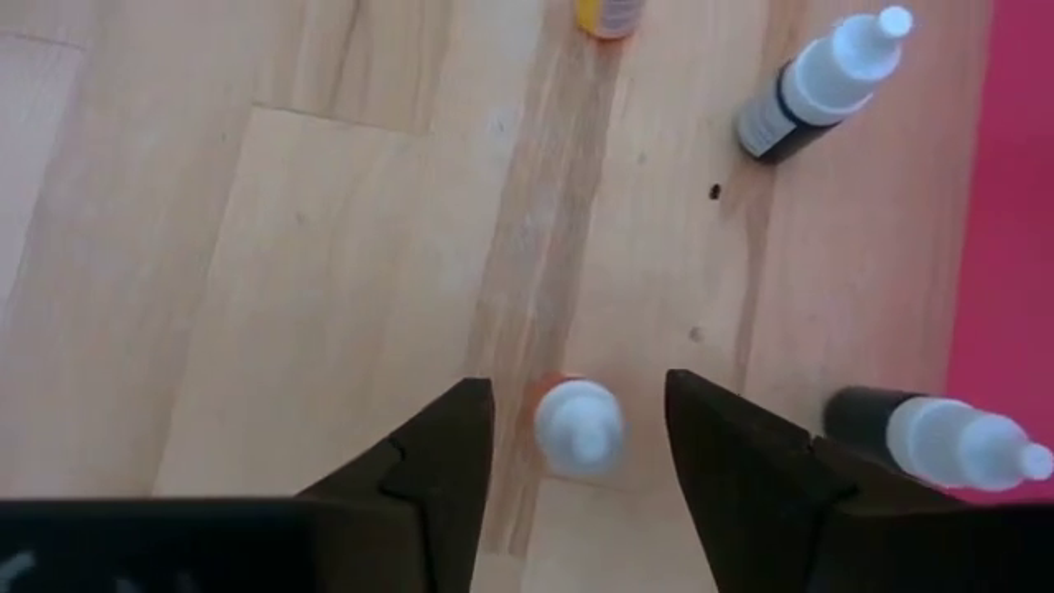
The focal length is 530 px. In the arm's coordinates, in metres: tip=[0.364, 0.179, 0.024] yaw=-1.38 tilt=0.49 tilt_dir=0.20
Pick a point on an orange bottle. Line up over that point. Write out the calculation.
Orange bottle: pixel (577, 430)
Going straight down, the gripper lands at: (581, 388)
Gap right in the image ≈ -0.002 m
Gap up in the image ≈ -0.007 m
Image right, in the arm's axes = (cos(yaw), sin(yaw)) = (cos(-1.38), sin(-1.38)) = (0.190, -0.982)
Image up, in the arm's axes = (-sin(yaw), cos(yaw)) = (0.982, 0.190)
Move = gap right × image right + gap up × image up = -0.002 × (0.190, -0.982) + (-0.007) × (0.982, 0.190) = (-0.007, 0.001) m
Goal = tip + move = (0.364, 0.179) + (-0.007, 0.001) = (0.357, 0.180) m
Distance to move = √((-0.007)² + 0.001²) = 0.007 m
Lined up to begin with (within 0.02 m)? 0.007 < 0.02, so yes
